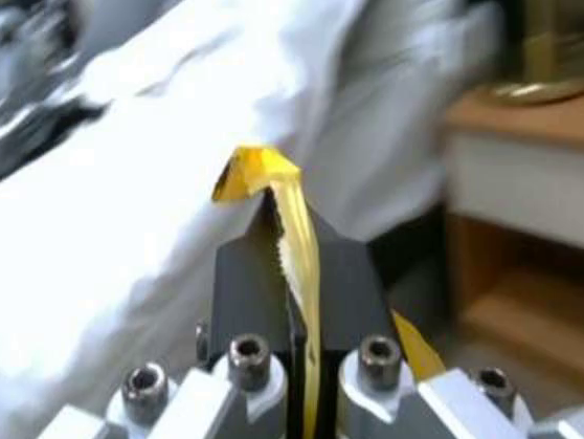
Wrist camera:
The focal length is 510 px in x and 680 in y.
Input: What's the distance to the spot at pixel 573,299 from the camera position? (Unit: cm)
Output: 114.5 cm
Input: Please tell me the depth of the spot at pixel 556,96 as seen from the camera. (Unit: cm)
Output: 96.3 cm
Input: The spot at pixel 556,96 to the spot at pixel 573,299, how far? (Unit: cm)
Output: 37.0 cm
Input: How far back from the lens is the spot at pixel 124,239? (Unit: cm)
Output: 70.8 cm
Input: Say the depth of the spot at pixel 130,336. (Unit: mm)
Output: 674 mm
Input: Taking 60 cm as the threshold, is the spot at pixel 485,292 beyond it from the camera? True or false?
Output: True
